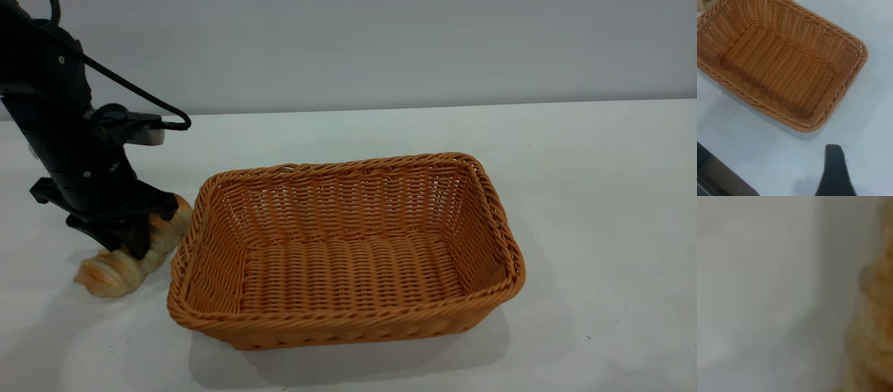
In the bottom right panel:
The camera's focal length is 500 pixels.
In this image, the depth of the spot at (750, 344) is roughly 11.7 cm.
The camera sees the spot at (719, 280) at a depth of 11.5 cm.
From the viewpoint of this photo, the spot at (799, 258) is 11.3 cm away.
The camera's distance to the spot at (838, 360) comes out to 11.7 cm.
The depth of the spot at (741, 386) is 11.8 cm.
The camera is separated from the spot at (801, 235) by 11.2 cm.
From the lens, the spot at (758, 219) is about 11.2 cm away.
